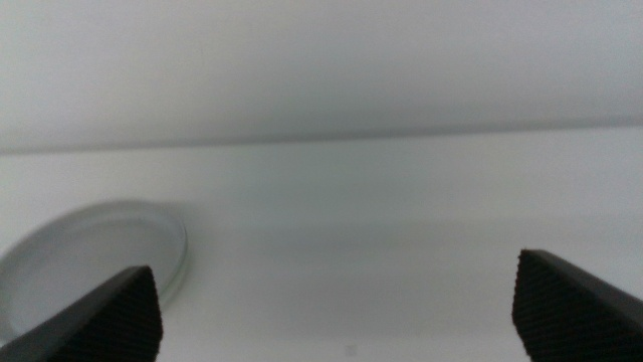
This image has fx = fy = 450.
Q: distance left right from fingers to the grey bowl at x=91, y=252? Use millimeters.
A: Best guess: 241 mm left.
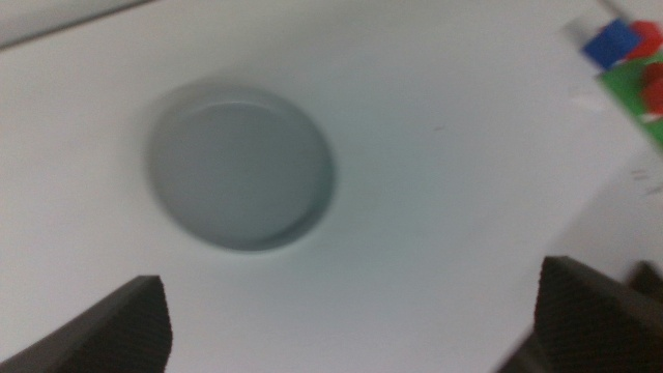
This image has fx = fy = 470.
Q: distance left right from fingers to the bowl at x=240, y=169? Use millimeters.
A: Best guess: 97 mm left.
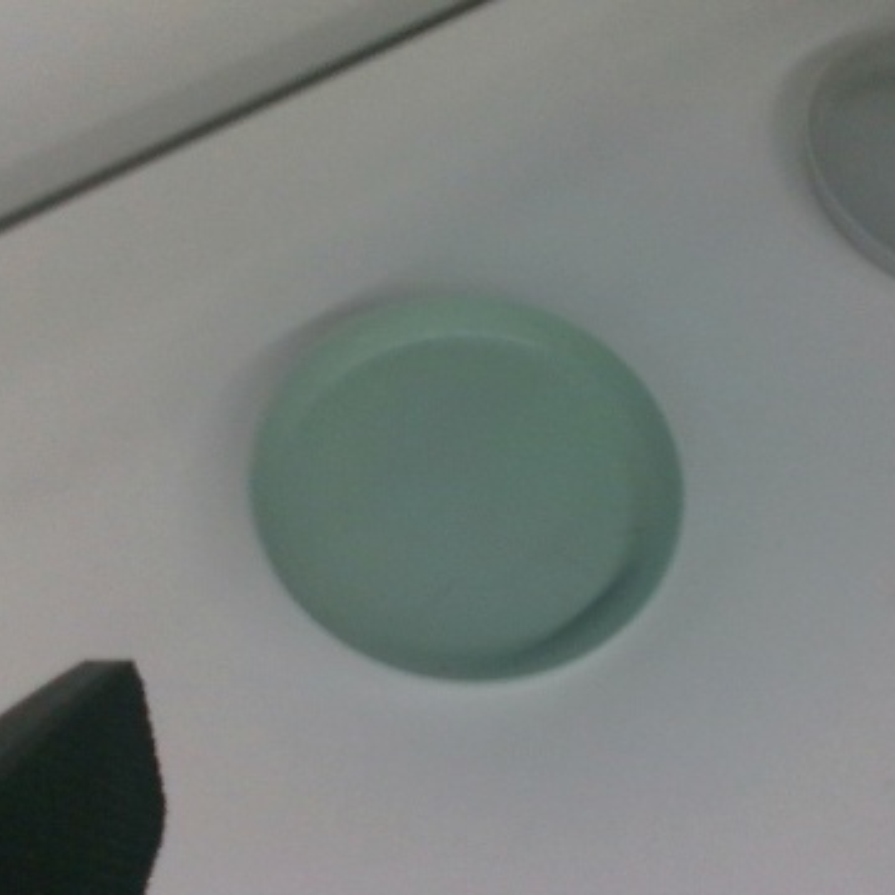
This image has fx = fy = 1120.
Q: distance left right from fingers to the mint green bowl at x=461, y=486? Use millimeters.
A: Best guess: 42 mm left.
